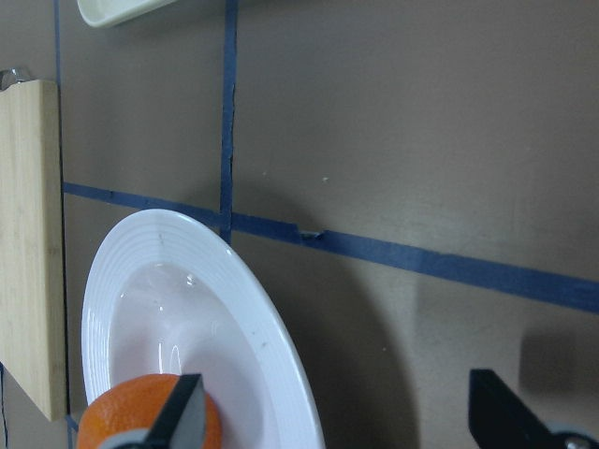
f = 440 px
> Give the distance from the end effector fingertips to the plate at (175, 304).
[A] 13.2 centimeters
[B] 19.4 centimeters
A
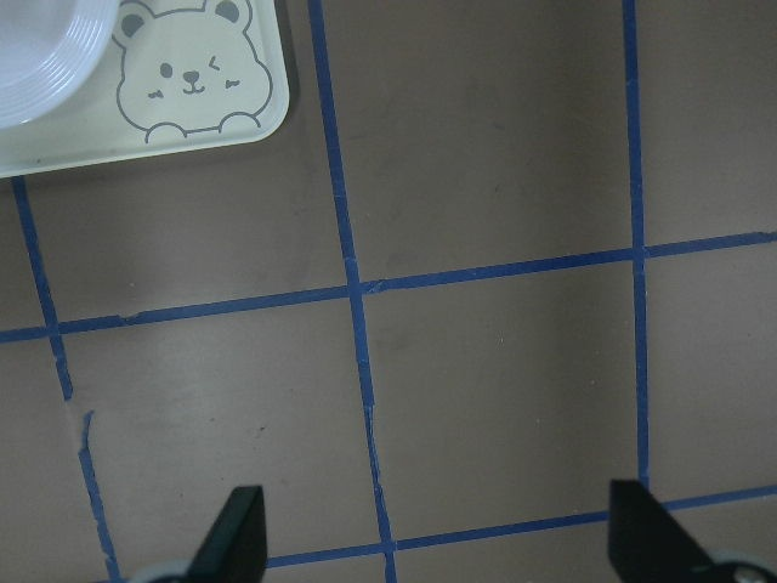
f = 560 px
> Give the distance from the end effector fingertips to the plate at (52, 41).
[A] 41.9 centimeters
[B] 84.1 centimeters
A
